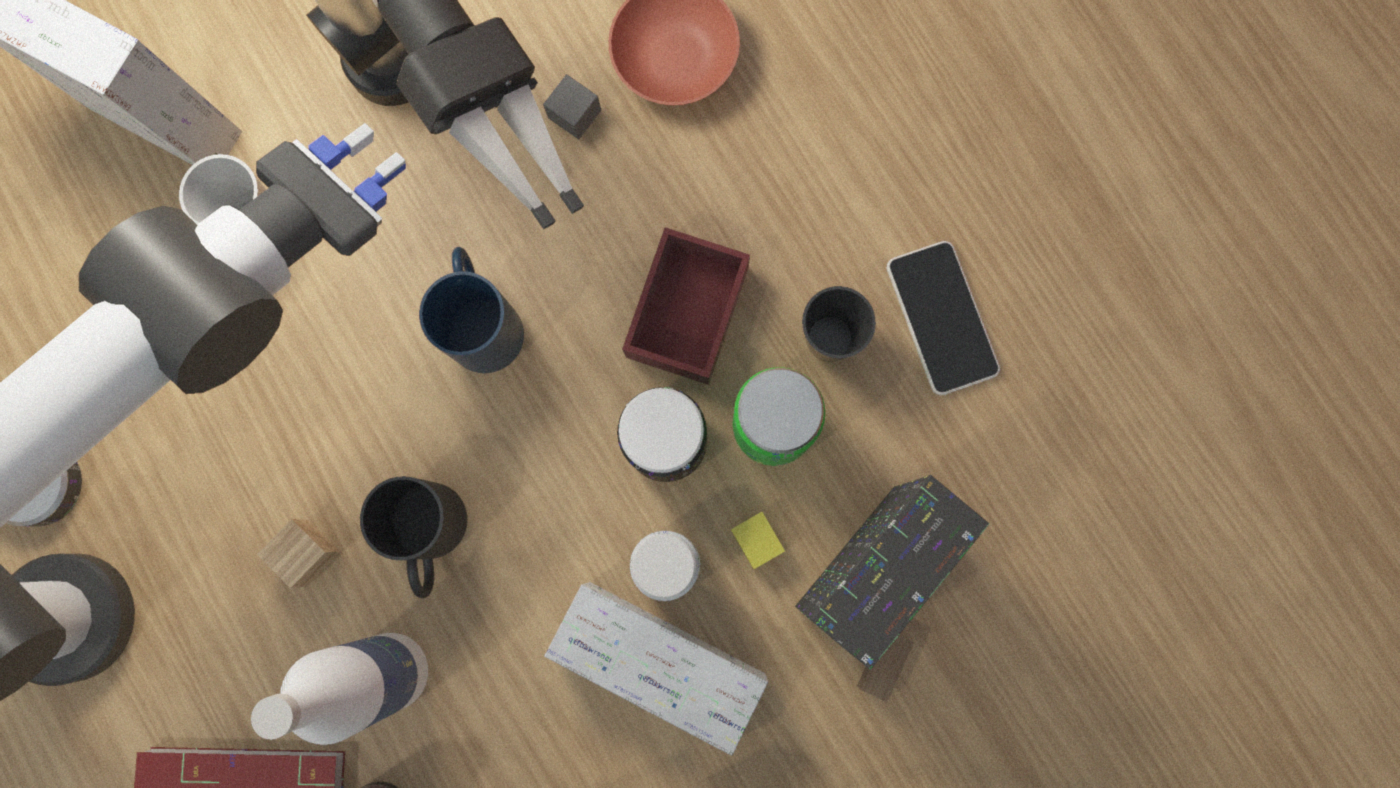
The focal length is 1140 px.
**Question:** When you look at this photo, can you tell me which of the two, the bowl at (673, 48) or the box at (891, 567), is positioned farther away from the camera that took it?
**Answer:** bowl

**Question:** Give me the range from the camera to the block at (298, 553). (in inches) Number only.
**Answer:** 43.0

**Question:** Work out how far the mug at (413, 524) is from the camera's viewpoint. (in inches) Number only.
**Answer:** 44.7

**Question:** Guess how far the surface at (807, 734) is from the lens. (in inches) Number only.
**Answer:** 43.6

**Question:** i need the depth for the surface at (842, 558)
(in inches) Number only.
**Answer:** 41.8

**Question:** What distance separates the surface at (639, 663) from the camera, in inches? Number only.
**Answer:** 41.3

